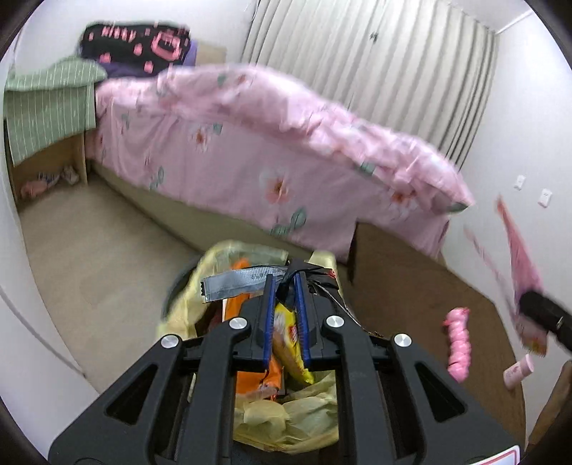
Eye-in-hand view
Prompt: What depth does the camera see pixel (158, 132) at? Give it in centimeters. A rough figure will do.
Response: 68 centimeters

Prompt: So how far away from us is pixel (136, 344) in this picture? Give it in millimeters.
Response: 511 millimeters

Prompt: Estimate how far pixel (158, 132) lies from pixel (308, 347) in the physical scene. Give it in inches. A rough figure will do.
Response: 35 inches

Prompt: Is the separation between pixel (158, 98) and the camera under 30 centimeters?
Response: no

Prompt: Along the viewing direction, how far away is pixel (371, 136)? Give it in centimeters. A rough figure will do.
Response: 51 centimeters

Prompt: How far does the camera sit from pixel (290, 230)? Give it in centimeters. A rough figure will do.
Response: 63 centimeters

